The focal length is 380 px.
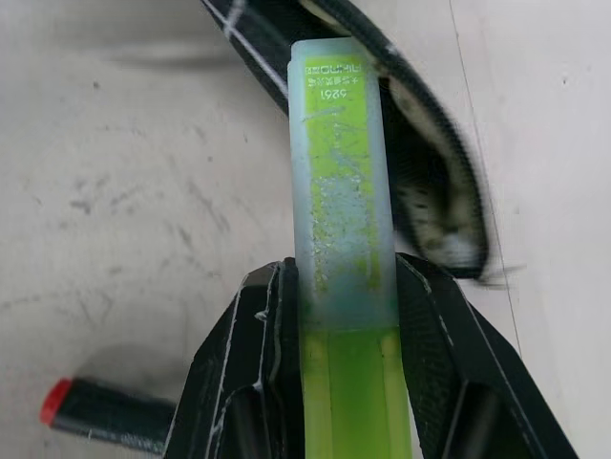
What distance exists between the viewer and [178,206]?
6.37 inches

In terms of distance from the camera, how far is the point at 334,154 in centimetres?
9.3

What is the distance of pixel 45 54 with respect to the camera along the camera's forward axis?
154 millimetres

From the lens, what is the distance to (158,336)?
0.151 m

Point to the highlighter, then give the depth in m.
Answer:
(341, 181), 0.091 m

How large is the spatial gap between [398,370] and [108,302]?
0.117 meters

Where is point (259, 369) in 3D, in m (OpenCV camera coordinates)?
(-0.007, 0.023, 0.061)

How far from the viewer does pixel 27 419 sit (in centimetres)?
13.4

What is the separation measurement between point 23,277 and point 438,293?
14.8cm

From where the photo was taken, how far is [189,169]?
165 mm

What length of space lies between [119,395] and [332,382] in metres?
0.099

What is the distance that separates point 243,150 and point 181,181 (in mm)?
31

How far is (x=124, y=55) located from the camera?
16.2cm

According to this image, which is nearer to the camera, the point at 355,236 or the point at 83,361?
the point at 355,236

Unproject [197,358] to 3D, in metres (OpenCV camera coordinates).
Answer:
(-0.018, 0.023, 0.066)

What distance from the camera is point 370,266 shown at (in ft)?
0.285

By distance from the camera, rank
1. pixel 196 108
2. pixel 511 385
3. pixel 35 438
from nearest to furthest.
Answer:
pixel 511 385 → pixel 35 438 → pixel 196 108

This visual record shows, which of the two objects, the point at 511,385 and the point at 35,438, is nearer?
the point at 511,385
